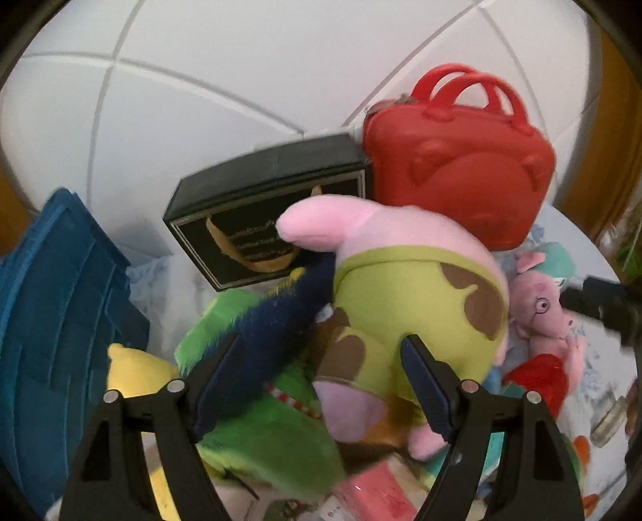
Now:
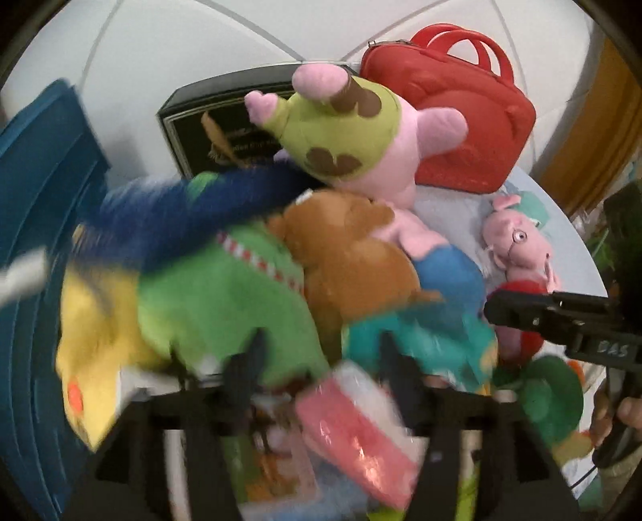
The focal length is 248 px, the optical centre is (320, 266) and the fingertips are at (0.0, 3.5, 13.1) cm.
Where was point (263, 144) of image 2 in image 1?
[273, 240]
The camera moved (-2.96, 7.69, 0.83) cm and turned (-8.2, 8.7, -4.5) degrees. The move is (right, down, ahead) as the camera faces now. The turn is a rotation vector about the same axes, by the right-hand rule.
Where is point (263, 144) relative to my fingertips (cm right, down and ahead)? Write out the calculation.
Match in image 1: (273, 240)
Lens distortion: too large to triangulate
Depth by eye ≈ 29.4 cm
Right of the camera ≈ -7.5 cm
Down from the camera ≈ -16.2 cm
From the fingertips = (right, down, depth) - fingertips = (-7.5, -16.2, 29.4) - (0.0, 3.5, 13.1) = (-7.5, -19.7, 16.3) cm
Is that point where the fingertips would close? no
